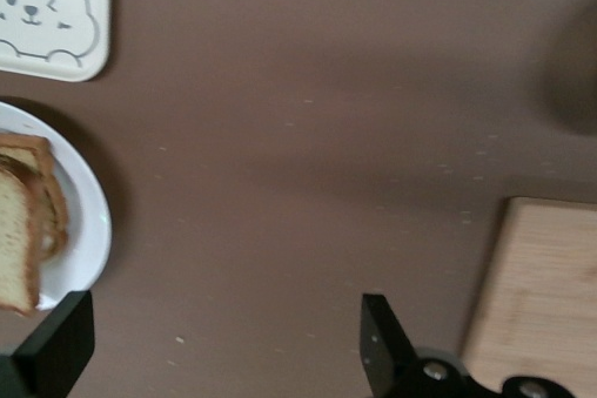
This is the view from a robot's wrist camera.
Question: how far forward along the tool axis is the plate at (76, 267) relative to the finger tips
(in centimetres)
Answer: Roughly 28 centimetres

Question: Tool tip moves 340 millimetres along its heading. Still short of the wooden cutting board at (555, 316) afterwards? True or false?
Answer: False

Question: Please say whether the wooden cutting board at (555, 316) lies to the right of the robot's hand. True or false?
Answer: True

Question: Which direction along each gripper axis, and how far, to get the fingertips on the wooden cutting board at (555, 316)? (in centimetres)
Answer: Right 29 centimetres, down 14 centimetres and forward 25 centimetres

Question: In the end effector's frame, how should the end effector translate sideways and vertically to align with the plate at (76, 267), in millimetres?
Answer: Left 169 millimetres and down 99 millimetres

